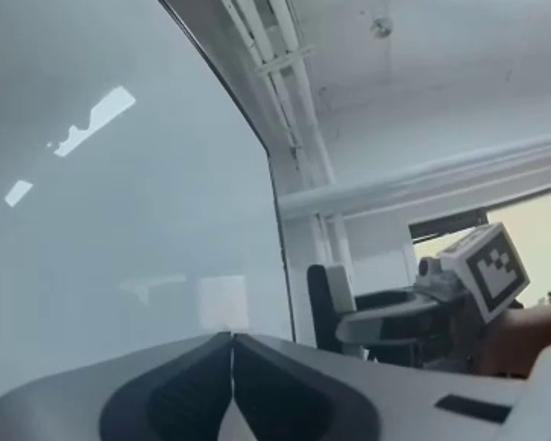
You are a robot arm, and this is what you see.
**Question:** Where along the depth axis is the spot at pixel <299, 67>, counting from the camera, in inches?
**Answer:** 58.4 in or so.

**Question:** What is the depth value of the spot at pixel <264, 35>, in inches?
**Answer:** Close to 46.3 in.

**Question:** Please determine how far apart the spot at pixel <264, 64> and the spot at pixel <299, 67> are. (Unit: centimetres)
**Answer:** Around 28.0 cm.

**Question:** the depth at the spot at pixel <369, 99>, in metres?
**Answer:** It's roughly 2.351 m from the lens.

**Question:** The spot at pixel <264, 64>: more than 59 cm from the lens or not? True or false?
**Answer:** True

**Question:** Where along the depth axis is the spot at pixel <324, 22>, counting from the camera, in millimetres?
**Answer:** Somewhere near 1626 mm.

